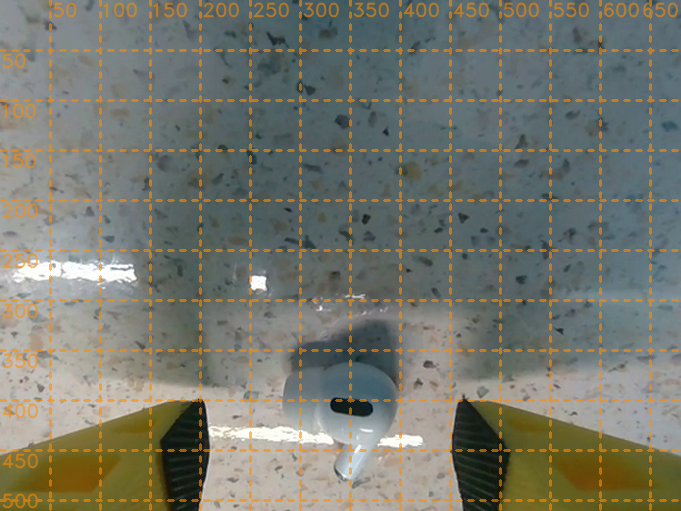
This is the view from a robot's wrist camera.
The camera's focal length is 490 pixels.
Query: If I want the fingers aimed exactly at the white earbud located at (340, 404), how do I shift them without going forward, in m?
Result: Right 0.002 m, up 0.006 m.
